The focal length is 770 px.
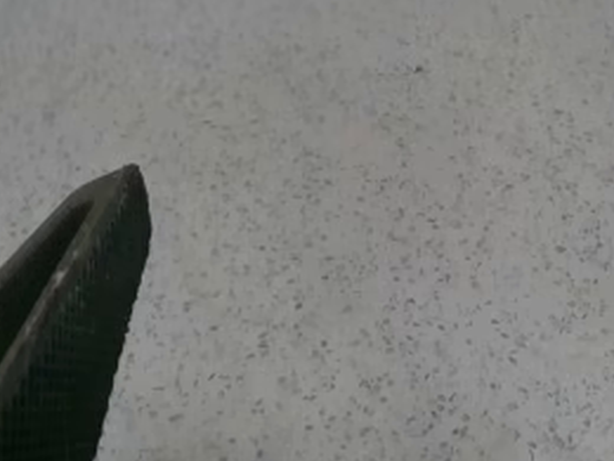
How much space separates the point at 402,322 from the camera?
32.0 cm

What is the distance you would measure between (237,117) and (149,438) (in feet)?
0.647

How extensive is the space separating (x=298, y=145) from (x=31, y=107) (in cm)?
15.8

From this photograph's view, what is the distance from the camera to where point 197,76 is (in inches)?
17.97

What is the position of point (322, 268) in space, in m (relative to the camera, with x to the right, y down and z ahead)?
(0.008, 0.017, 0.344)

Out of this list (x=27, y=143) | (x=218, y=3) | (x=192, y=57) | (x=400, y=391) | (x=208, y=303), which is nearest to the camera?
(x=400, y=391)

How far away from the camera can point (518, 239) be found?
34.8 cm

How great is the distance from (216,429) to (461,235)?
142 mm

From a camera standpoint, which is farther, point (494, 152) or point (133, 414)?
point (494, 152)

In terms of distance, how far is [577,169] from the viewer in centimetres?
37.8

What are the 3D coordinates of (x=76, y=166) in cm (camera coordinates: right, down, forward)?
(-11.9, -3.3, 40.6)

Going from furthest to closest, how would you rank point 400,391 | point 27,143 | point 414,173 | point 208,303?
point 27,143 → point 414,173 → point 208,303 → point 400,391

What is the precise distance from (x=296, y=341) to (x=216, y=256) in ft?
0.207

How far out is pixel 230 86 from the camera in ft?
1.471

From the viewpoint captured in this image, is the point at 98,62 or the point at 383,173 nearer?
the point at 383,173

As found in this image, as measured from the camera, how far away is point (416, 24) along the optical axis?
482 millimetres

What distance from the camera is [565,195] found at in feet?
1.200

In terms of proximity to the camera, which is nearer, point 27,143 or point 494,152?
point 494,152

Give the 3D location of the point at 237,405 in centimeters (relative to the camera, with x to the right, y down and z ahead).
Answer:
(-2.6, 6.8, 29.8)

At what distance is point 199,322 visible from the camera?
0.328m

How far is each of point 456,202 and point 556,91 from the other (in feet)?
0.361

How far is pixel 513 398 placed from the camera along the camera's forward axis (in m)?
0.289

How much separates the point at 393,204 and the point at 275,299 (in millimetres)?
79
